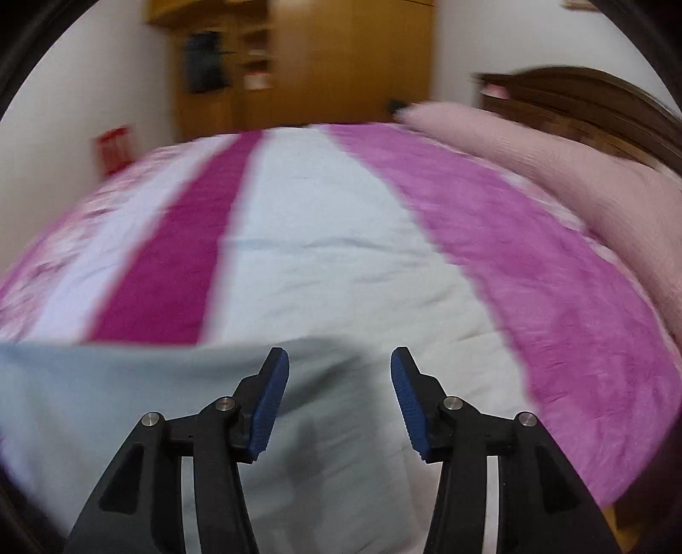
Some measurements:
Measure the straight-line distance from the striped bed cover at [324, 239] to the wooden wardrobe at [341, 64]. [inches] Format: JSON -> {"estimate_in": 101}
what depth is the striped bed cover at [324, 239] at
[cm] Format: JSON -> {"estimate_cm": 33}
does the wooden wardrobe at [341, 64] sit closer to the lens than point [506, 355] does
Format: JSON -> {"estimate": false}
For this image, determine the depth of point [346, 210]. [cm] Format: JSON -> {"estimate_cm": 39}
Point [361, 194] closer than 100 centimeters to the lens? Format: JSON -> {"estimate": true}
